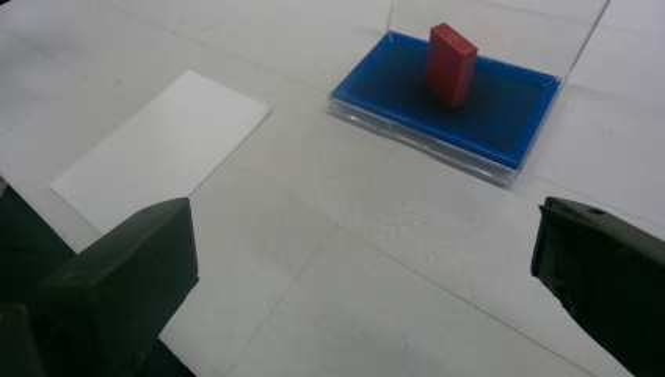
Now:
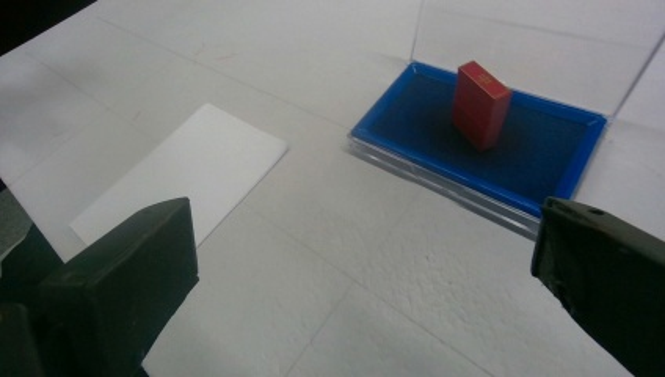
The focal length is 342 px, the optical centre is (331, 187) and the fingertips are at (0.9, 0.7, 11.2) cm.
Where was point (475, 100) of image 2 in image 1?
[446, 58]
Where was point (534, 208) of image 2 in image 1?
[497, 155]
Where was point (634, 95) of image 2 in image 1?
[580, 61]
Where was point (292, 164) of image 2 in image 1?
[275, 125]
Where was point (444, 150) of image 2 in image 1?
[418, 108]
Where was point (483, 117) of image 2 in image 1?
[453, 74]
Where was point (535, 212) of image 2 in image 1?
[498, 159]
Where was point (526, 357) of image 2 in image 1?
[489, 282]
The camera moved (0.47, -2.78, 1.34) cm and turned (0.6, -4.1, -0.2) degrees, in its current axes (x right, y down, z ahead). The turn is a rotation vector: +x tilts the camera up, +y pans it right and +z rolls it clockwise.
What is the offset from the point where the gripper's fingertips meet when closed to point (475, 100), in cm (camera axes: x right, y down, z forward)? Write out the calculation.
Match in image 1: (446, 58)
Lens distortion: small
With the camera's turn undone = (446, 58) rotated by (-0.6, 4.1, 0.2) degrees = (474, 59)
Shift in y = 59 - 100 = -41 px
Pixels from centre = 59 - 187 = -128 px
Depth = (focal length · move down - pixels from centre · move ahead) / shift = (342 · (-2.78) - (-128) · 1.34) / (-41) = (-950.76 - (-171.52)) / (-41) = -779.24 / (-41) = 19.0 cm
Right of the camera = (x - centre x) · depth / focal length = (475 - 331) · 19.0 / 342 = 8.0 cm
Down from the camera = (y - centre y) · depth / focal length = (100 - 187) · 19.0 / 342 = -4.8 cm
Offset = (right, down, depth) - fingertips = (8.0, -4.8, 19.0) - (0.9, 0.7, 11.2) = (7.1, -5.5, 7.8) cm
Between the fingers? no
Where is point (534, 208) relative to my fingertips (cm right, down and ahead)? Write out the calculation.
Match in image 1: (497, 155)
Lens distortion: small
With the camera's turn undone = (497, 155) rotated by (-0.6, 4.1, 0.2) degrees = (528, 158)
Shift in y = 158 - 208 = -50 px
Pixels from centre = 158 - 187 = -29 px
Depth = (focal length · move down - pixels from centre · move ahead) / shift = (342 · (-2.78) - (-29) · 1.34) / (-50) = (-950.76 - (-38.86)) / (-50) = -911.9 / (-50) = 18.2 cm
Right of the camera = (x - centre x) · depth / focal length = (534 - 331) · 18.2 / 342 = 10.8 cm
Down from the camera = (y - centre y) · depth / focal length = (208 - 187) · 18.2 / 342 = 1.1 cm
Offset = (right, down, depth) - fingertips = (10.8, 1.1, 18.2) - (0.9, 0.7, 11.2) = (9.9, 0.4, 7.0) cm
Between the fingers? no
